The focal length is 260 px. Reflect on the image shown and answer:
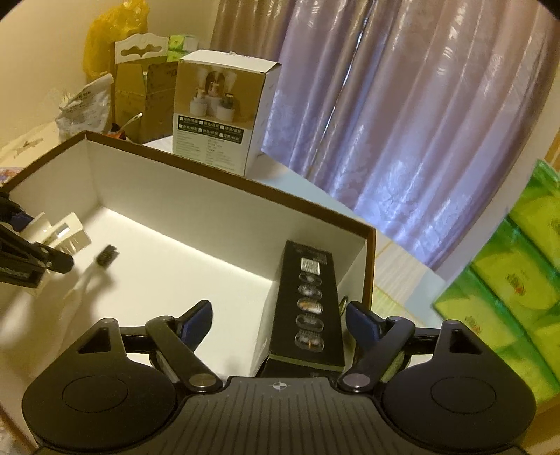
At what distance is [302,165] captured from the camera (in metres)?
1.42

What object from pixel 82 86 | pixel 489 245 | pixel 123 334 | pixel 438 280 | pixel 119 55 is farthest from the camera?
pixel 82 86

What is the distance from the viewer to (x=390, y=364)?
0.06 meters

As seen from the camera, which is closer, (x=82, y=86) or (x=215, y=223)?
(x=215, y=223)

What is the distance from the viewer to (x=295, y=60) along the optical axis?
3.667 feet

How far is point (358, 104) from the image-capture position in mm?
1074

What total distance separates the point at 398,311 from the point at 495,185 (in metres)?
0.93

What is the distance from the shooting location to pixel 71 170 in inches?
9.21

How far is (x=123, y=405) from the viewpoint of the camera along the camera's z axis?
4.2 centimetres

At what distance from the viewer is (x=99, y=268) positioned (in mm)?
244

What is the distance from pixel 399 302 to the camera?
314 mm

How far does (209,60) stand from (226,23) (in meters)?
1.52

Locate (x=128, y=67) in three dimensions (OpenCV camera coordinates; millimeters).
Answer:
(-611, -705, 750)

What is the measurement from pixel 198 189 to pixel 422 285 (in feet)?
1.09

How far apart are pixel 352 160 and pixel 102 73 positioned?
4.634 feet

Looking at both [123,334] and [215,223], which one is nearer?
[123,334]

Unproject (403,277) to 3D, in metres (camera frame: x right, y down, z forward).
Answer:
(0.179, 0.050, 0.348)

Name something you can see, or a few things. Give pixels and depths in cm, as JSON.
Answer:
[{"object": "black product box", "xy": [311, 308], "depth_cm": 16.2}]
